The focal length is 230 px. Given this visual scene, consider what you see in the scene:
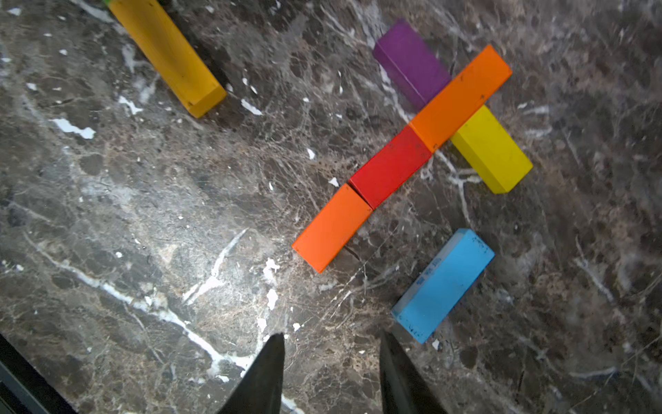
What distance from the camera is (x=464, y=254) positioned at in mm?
178

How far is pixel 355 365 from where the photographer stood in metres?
0.19

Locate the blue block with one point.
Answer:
(444, 285)

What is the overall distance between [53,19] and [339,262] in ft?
0.92

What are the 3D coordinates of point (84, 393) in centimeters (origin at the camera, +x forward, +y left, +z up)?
(17.6, 18.6, -12.8)

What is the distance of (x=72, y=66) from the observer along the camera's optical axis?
17.8 centimetres

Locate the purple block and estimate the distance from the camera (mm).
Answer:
(411, 64), 178 mm

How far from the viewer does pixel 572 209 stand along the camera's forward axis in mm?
199

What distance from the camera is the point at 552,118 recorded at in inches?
7.82

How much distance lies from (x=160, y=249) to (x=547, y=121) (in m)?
0.33

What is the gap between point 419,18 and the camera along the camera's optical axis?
193 mm

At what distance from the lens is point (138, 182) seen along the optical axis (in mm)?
180

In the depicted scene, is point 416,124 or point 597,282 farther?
point 597,282

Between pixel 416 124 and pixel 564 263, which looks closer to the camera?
pixel 416 124

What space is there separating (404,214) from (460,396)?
0.15 meters

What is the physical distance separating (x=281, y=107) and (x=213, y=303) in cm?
15.4

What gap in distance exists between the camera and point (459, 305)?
193 millimetres

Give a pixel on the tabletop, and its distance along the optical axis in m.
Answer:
(143, 233), 0.180 m

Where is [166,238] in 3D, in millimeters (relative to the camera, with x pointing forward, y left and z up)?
(181, 125, -19)
